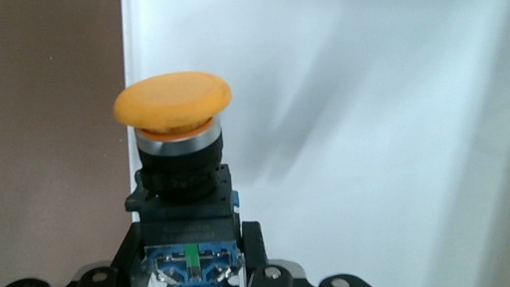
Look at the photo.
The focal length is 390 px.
- Tell me how wide the yellow button is.
- 3.9 cm
- depth from camera for the yellow button
- That's 12.4 cm.
